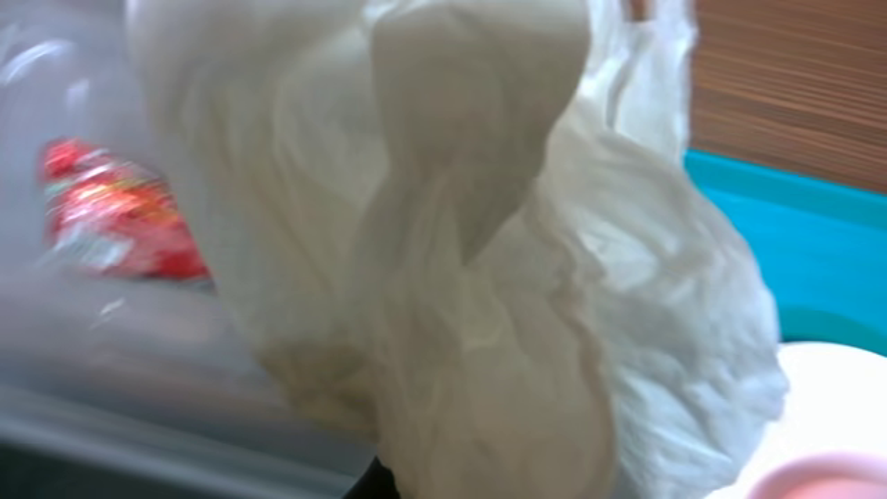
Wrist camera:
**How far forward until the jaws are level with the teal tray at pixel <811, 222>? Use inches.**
About 6.6 in.

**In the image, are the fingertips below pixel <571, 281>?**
Yes.

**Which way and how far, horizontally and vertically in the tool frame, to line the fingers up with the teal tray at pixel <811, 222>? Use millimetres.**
It's 212 mm to the right and 26 mm down.

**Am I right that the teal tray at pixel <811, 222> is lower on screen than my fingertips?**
No.

